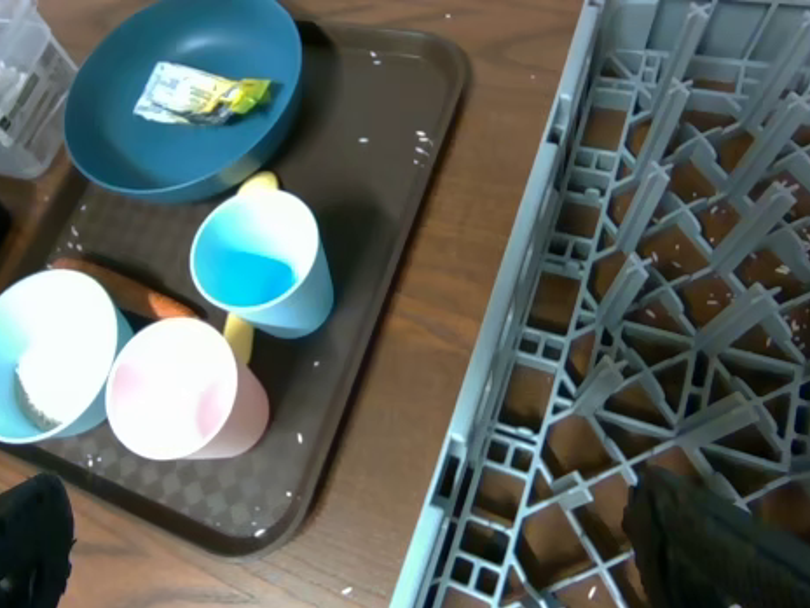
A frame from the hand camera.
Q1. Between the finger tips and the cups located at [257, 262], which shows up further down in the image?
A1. The finger tips

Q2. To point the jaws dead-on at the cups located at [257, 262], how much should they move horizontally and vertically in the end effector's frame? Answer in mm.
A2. Left by 55 mm, then down by 53 mm

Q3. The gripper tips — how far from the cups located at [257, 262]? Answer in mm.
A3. 287 mm

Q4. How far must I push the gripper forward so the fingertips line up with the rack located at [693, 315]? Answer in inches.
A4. 9.1 in

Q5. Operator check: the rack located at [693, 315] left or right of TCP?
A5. Right

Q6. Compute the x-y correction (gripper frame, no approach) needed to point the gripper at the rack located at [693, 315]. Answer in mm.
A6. Right by 208 mm, then down by 69 mm

